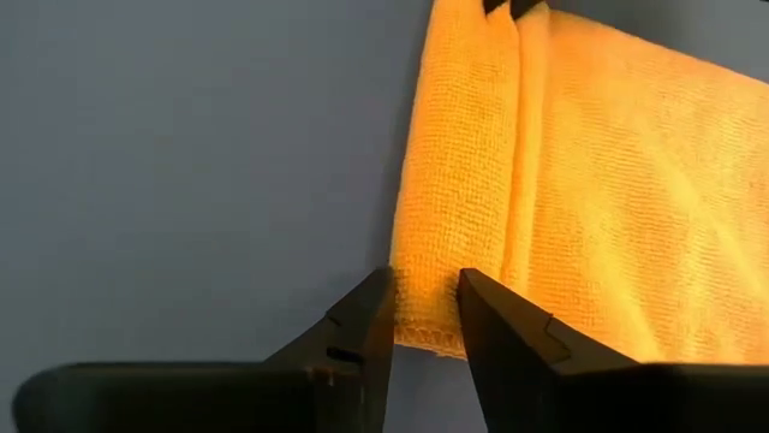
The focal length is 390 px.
Up or down from the gripper's aim in the wrist cam: how far to the cloth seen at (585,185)? Answer: Up 19 mm
How far to the side of the end effector does the cloth lie? Answer: Right 60 mm
How much does the wrist need to advance for the fingertips to be even with the cloth? Answer: 36 mm
